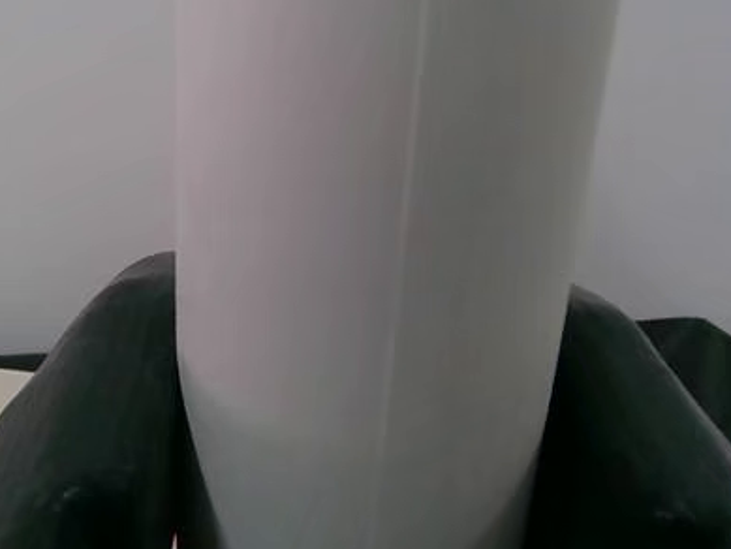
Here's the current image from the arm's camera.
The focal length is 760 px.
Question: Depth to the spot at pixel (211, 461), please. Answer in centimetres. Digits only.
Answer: 6.4

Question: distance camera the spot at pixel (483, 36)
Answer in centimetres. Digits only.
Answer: 5.5

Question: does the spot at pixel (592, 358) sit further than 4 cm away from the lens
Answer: Yep.

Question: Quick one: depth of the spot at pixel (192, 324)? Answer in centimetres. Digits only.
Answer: 6.2

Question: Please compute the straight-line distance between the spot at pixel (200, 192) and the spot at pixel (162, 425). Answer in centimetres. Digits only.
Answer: 1.9

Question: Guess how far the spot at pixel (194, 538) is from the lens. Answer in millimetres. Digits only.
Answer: 68

